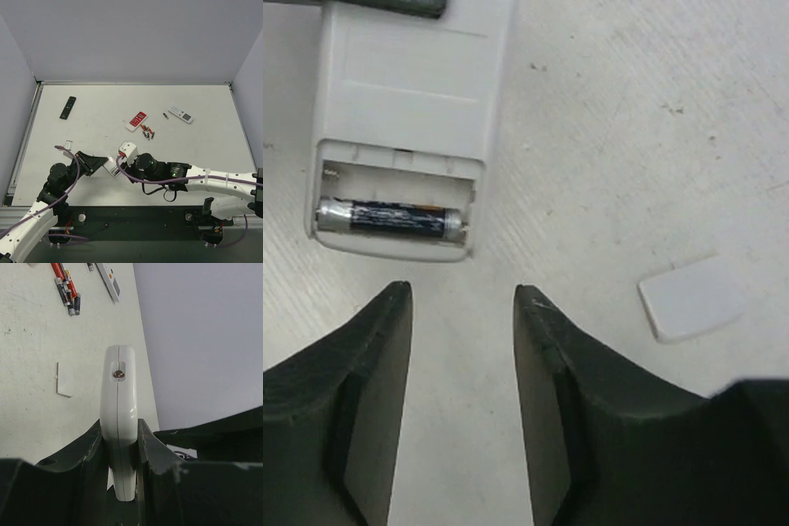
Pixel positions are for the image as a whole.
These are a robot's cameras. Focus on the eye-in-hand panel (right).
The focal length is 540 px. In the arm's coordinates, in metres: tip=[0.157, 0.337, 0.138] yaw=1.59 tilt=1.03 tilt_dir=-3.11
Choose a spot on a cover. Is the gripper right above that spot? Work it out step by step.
Cover: pixel (690, 299)
Going straight down, the gripper lands at: (468, 306)
Error right in the picture: about 0.117 m
Error up in the picture: about 0.005 m
Picture right, in the arm's axes = (cos(yaw), sin(yaw)) = (cos(1.59), sin(1.59)) = (-0.019, 1.000)
Picture up, in the arm's axes = (-sin(yaw), cos(yaw)) = (-1.000, -0.019)
Move = error right * picture right + error up * picture up = 0.117 * (-0.019, 1.000) + 0.005 * (-1.000, -0.019) = (-0.007, 0.117) m
Target = tip + move = (0.157, 0.337) + (-0.007, 0.117) = (0.150, 0.454) m
Length of the move = sqrt((-0.007)^2 + 0.117^2) = 0.117 m
Lined up (within 0.02 m)? 0.117 >= 0.02, so no
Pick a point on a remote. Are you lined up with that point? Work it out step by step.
Remote: pixel (413, 52)
Going straight down, the gripper lands at: (468, 306)
Error right in the picture: about -0.014 m
Error up in the picture: about 0.066 m
Picture right, in the arm's axes = (cos(yaw), sin(yaw)) = (cos(1.59), sin(1.59)) = (-0.019, 1.000)
Picture up, in the arm's axes = (-sin(yaw), cos(yaw)) = (-1.000, -0.019)
Move = error right * picture right + error up * picture up = -0.014 * (-0.019, 1.000) + 0.066 * (-1.000, -0.019) = (-0.066, -0.015) m
Target = tip + move = (0.157, 0.337) + (-0.066, -0.015) = (0.091, 0.322) m
Length of the move = sqrt((-0.066)^2 + (-0.015)^2) = 0.068 m
Lined up (within 0.02 m)? 0.068 >= 0.02, so no
